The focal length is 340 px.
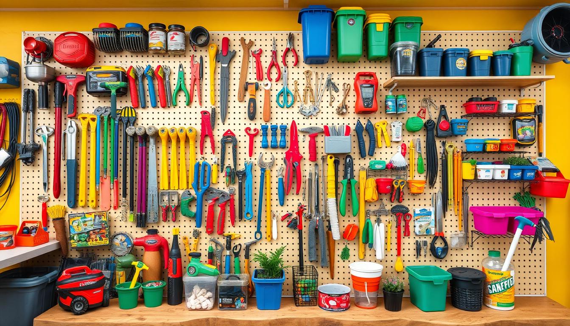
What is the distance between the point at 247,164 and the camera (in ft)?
7.47

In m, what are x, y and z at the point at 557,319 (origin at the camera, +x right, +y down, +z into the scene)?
(1.52, 0.87, 1.92)

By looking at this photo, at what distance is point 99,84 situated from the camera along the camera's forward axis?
2172mm

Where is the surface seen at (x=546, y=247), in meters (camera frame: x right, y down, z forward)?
(1.75, 0.56, 2.31)

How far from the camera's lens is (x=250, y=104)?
2.27 metres

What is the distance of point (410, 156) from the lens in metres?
2.29

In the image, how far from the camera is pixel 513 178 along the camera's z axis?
2152 millimetres

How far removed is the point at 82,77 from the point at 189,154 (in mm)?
846

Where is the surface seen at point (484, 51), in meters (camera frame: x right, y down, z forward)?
(1.23, -0.68, 2.13)

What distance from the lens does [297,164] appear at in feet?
7.40

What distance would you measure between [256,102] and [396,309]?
1.54m

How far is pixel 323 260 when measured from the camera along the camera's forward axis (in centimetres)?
222

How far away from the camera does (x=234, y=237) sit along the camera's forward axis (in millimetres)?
2266

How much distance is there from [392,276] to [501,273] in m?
0.62

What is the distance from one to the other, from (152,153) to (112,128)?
0.31 meters

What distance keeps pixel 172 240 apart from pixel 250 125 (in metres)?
0.90

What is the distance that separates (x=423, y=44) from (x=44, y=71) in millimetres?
2459

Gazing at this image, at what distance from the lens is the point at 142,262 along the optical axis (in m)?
2.17
